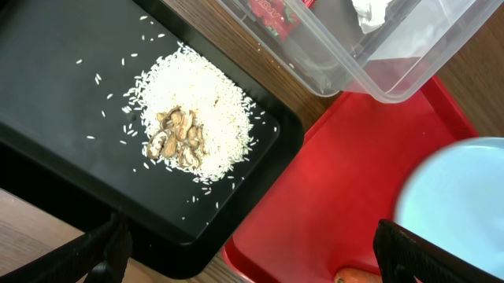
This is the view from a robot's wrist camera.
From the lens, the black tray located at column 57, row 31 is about 21.0cm away.
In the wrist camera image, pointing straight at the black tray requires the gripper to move up.
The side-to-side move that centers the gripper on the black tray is 16.2cm to the left.
